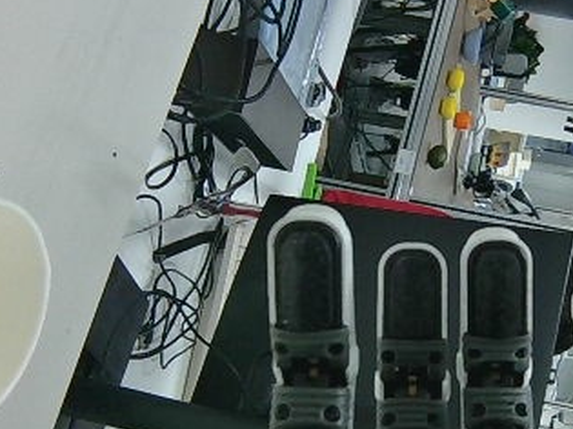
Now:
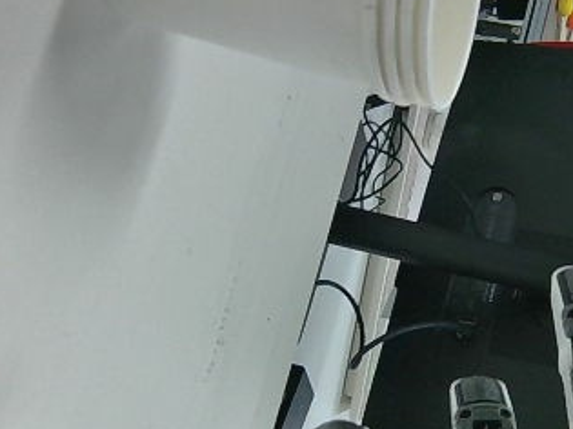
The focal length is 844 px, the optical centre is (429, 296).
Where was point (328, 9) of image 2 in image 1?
out of view
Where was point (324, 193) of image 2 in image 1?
[38, 394]
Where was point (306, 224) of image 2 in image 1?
out of view
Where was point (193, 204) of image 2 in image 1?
out of view
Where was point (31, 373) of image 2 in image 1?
out of view
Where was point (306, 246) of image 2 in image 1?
out of view
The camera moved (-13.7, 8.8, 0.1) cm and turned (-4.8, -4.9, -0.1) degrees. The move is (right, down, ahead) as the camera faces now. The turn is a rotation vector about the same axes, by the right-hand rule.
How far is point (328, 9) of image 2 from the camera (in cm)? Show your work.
Match in image 1: out of view, so can't triangulate
Estimated depth: about 26.5 cm
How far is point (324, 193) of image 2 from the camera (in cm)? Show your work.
Match in image 1: (38, 394)
Lens distortion: small
Corrected for the turn = (38, 394) rotated by (4.8, 4.9, 0.1) degrees = (124, 320)
Shift in x = 124 - 324 = -200 px
Pixels from centre = 124 - 429 = -305 px
Depth = (focal length * move right - pixels from centre * move ahead) / shift = (844 * (-13.7) - (-305) * 0.1) / (-200) = (-11562.8 - (-30.5)) / (-200) = -11532.3 / (-200) = 57.7 cm
